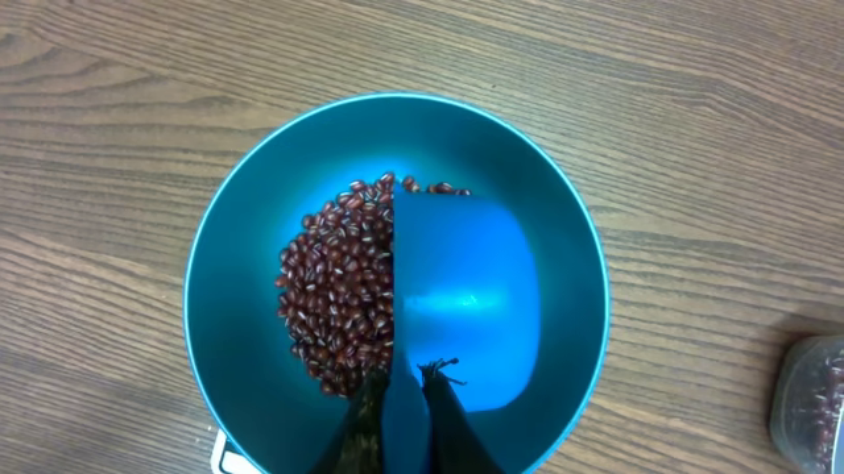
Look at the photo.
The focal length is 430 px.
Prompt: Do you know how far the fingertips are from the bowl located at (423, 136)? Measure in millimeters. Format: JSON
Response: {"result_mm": 132}

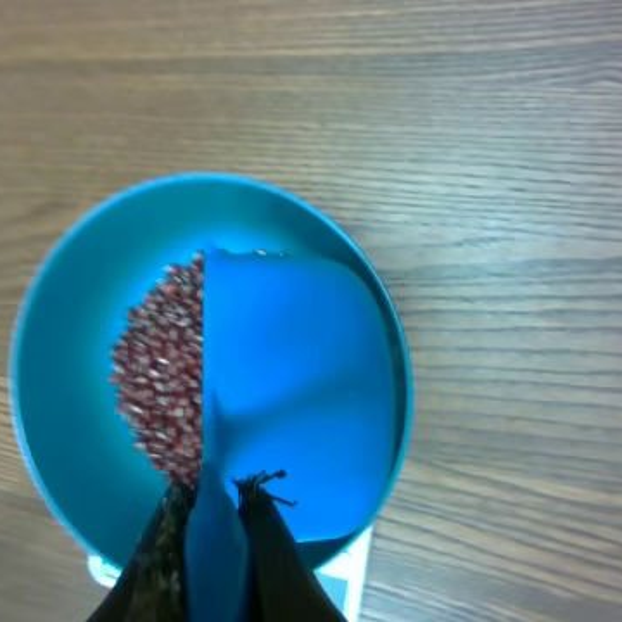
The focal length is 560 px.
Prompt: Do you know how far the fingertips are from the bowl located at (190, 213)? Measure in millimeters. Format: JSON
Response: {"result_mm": 176}

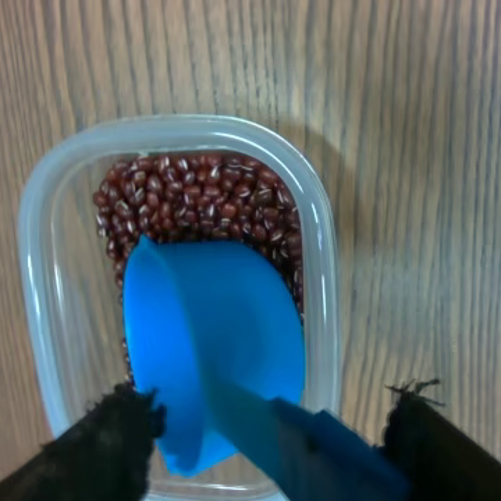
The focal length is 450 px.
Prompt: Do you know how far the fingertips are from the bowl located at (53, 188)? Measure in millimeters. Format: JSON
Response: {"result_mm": 122}

